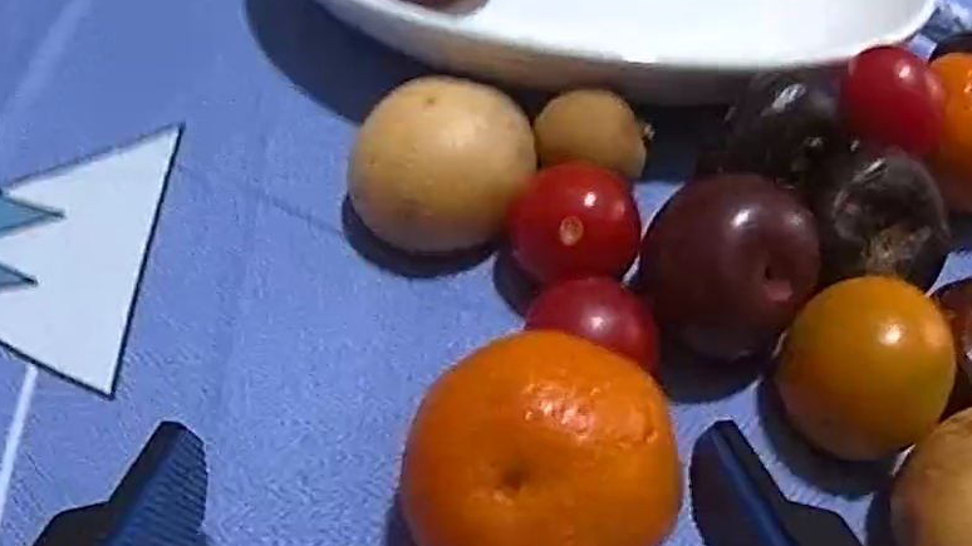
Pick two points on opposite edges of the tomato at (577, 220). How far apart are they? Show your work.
Actual span ~ 2.8 cm
Edges: (507, 229), (638, 214)
Apparent span = sqrt((638 - 507)**2 + (229 - 214)**2) = 132 px
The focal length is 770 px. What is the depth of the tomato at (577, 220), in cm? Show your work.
Distance from the camera = focal length * actual span / apparent span = 770 * 2.8 / 132 = 16.3 cm
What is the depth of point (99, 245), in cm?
19.0
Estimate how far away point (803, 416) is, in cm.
14.0
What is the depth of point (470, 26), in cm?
18.4
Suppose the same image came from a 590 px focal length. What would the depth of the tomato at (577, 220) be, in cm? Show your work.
Distance from the camera = focal length * actual span / apparent span = 590 * 2.8 / 132 = 12.5 cm
